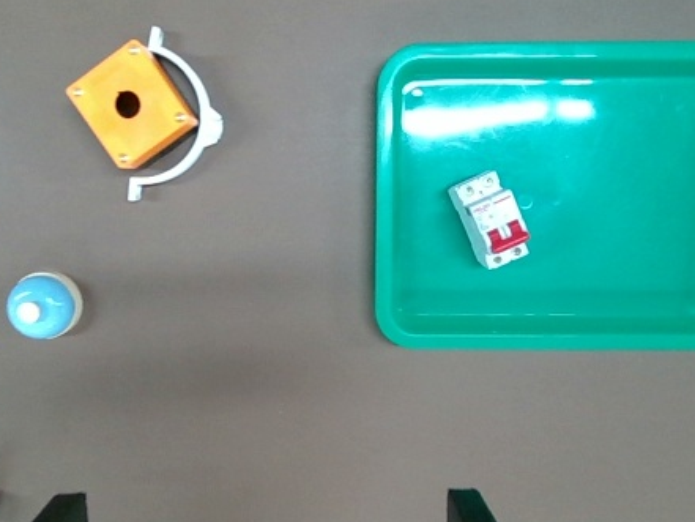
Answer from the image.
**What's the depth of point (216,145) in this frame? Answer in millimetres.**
Roughly 550 mm

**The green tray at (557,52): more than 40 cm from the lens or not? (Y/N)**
Y

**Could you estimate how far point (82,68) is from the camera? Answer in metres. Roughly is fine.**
Roughly 0.54 m

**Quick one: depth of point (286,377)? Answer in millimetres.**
Roughly 580 mm

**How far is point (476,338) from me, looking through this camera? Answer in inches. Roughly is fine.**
Roughly 22 in

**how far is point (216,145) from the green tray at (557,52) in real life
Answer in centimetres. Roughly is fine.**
Roughly 30 cm

